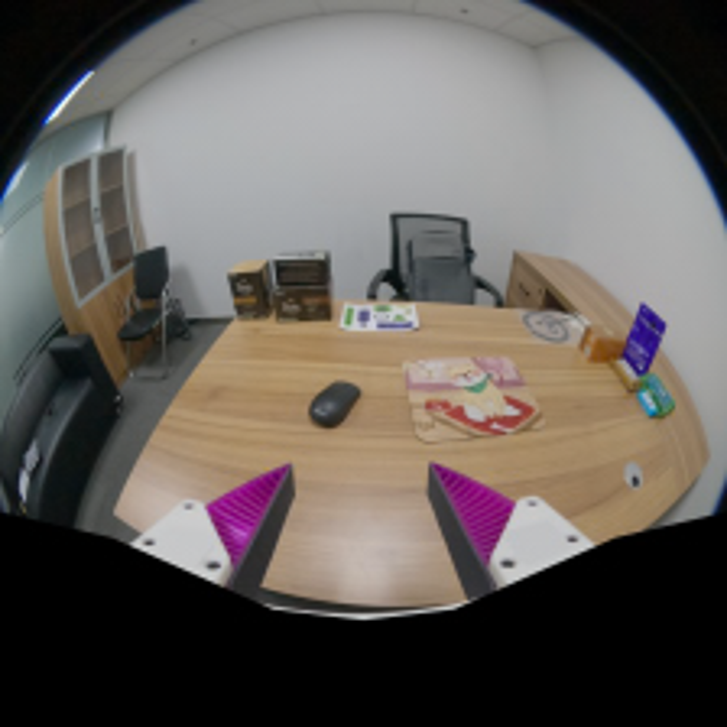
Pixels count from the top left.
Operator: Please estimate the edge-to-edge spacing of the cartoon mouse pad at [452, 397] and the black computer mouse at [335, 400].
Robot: approx. 0.09 meters
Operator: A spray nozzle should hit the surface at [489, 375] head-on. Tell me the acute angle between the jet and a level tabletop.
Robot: approx. 90 deg
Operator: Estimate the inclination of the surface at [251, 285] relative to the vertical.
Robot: approx. 0 deg
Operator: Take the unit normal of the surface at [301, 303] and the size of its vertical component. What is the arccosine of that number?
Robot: approx. 87 deg
